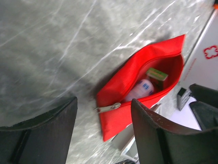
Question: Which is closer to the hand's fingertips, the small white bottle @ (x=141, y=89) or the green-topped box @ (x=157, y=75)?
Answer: small white bottle

